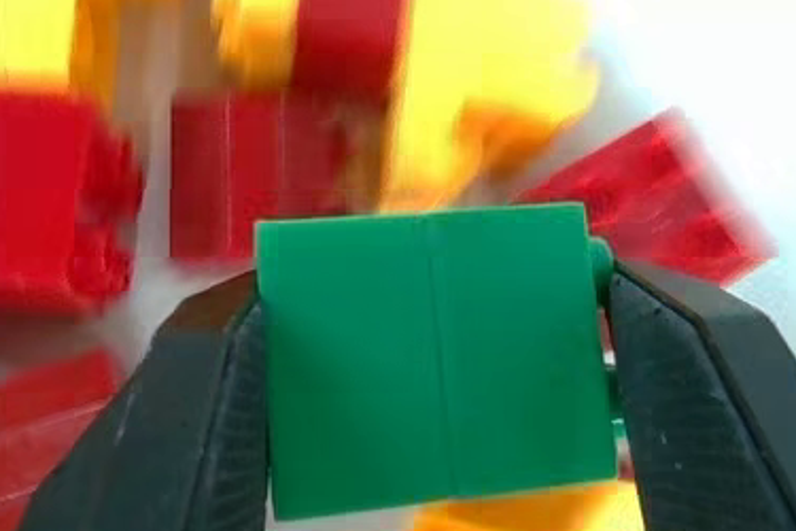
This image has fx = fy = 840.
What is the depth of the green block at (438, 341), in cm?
9.1
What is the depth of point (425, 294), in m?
0.09
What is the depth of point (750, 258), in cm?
12.7
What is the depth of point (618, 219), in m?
0.13
